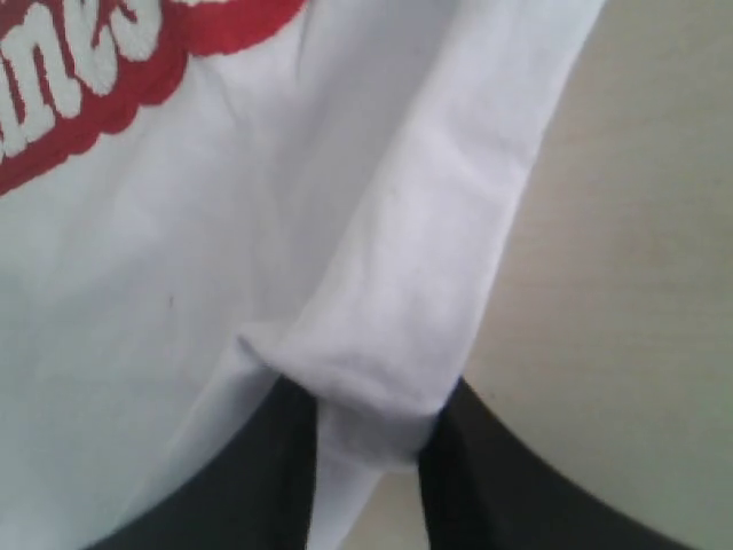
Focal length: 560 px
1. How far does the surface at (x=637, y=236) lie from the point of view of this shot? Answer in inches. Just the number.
4.2
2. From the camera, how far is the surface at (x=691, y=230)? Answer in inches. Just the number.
4.0
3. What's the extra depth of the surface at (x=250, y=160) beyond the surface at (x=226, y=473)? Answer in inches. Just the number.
3.7
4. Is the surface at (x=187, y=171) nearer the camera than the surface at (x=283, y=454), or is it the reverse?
surface at (x=283, y=454)
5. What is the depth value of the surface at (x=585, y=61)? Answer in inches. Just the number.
4.2
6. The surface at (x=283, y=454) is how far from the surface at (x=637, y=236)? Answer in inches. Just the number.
3.0
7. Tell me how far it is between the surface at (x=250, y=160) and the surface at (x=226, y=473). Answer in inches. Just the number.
4.4
